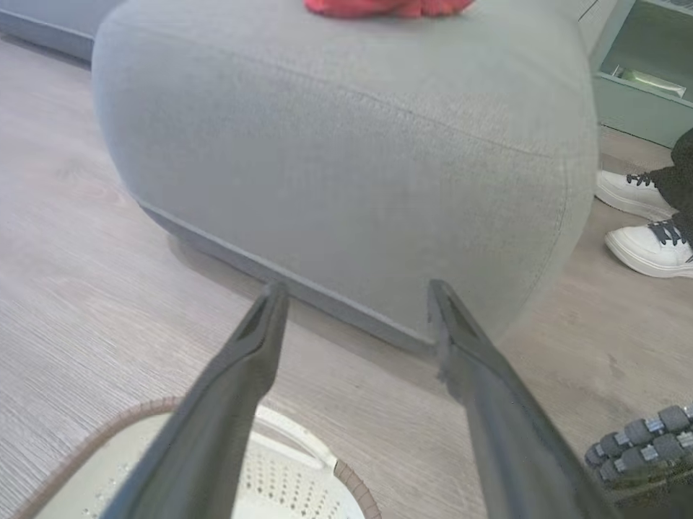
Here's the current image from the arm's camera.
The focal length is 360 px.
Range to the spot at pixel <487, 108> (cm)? ~26.6 cm
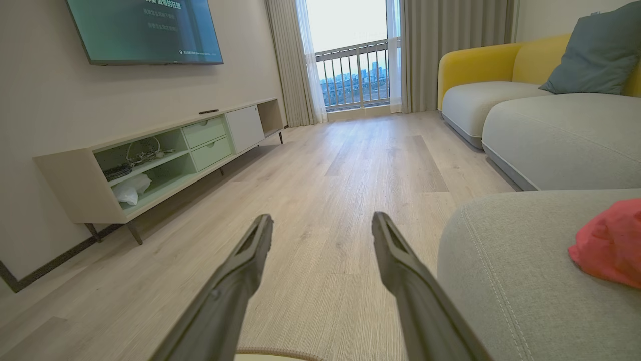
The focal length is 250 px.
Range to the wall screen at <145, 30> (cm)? ~158.7 cm
